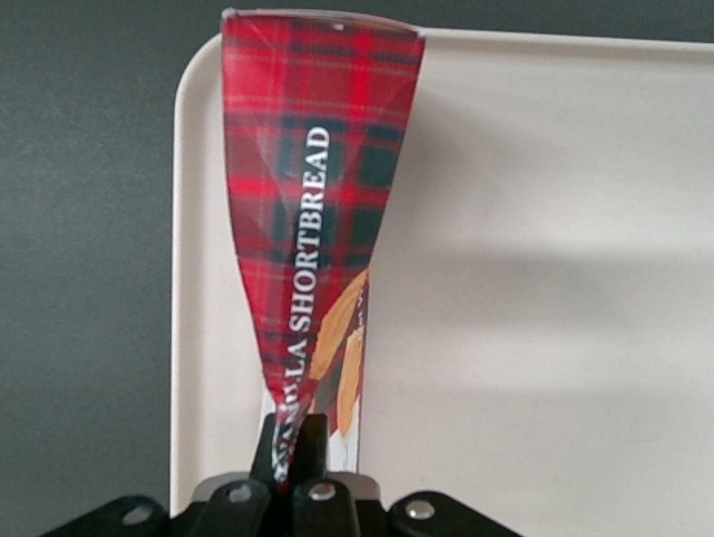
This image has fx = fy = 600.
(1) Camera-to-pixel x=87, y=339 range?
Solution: Depth: 0.238 m.
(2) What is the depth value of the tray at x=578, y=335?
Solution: Depth: 0.250 m.
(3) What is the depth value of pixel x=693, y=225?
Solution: Looks like 0.248 m.
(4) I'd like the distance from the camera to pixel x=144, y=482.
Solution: Pixel x=144, y=482 sits about 0.247 m away.
